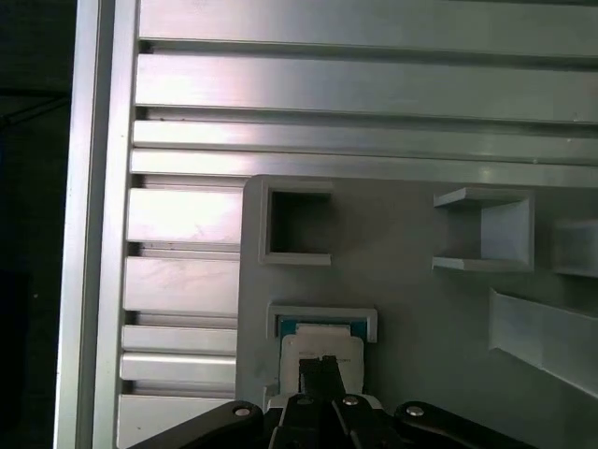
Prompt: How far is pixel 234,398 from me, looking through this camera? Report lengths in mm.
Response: 204 mm from the camera.

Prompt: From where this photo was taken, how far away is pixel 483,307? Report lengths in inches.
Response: Pixel 483,307 sits about 8.1 in away.

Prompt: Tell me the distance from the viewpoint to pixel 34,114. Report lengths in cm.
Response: Approximately 98.7 cm.

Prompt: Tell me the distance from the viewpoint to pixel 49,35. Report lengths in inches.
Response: About 43.3 in.

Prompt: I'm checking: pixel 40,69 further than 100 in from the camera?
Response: no

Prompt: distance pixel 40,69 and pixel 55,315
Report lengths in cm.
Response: Roughly 72.9 cm.

